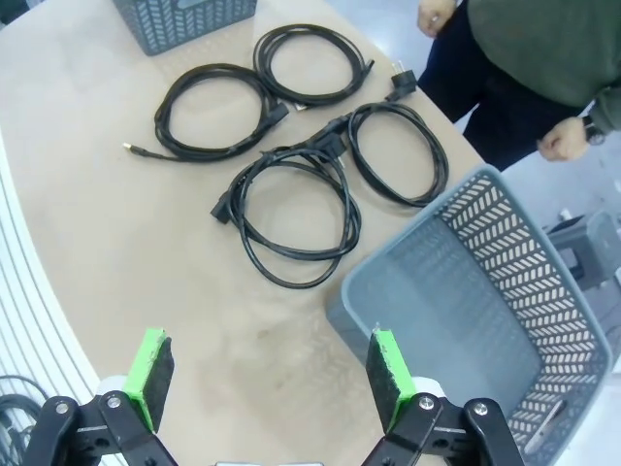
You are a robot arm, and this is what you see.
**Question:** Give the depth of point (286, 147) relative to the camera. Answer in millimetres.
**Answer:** The depth at point (286, 147) is 409 millimetres.

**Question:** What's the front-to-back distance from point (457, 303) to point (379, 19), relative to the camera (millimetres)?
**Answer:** Along the optical axis, point (379, 19) is offset behind point (457, 303) by 1204 millimetres.

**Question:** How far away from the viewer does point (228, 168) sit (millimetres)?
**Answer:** The depth of point (228, 168) is 423 millimetres.

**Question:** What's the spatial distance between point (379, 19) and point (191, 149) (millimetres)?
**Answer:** Straight-line distance, point (379, 19) to point (191, 149): 1703 millimetres.

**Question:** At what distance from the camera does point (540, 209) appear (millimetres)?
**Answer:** In this image, the depth of point (540, 209) is roughly 1538 millimetres.

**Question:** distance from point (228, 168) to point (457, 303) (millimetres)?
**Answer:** Between point (228, 168) and point (457, 303), the distance is 332 millimetres.

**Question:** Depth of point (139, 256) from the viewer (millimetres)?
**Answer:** The distance from the camera to point (139, 256) is 376 millimetres.

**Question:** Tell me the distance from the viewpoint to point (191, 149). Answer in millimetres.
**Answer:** Judging by eye, point (191, 149) is 409 millimetres from the camera.

